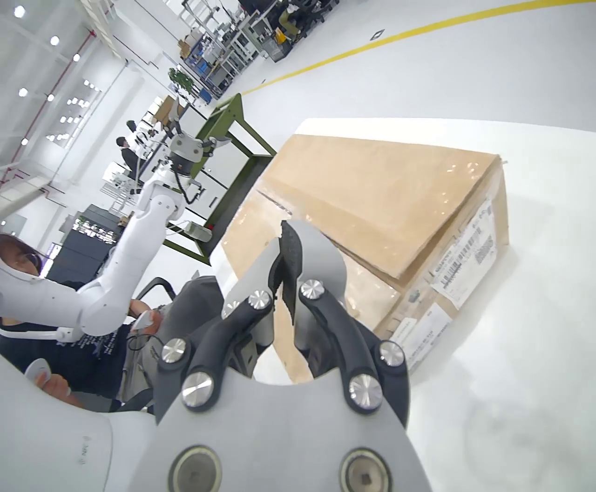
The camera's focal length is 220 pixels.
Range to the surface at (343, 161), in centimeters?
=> 26.6 cm
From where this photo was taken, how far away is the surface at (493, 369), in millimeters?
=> 211 mm
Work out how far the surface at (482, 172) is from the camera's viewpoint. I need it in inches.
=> 5.9 in
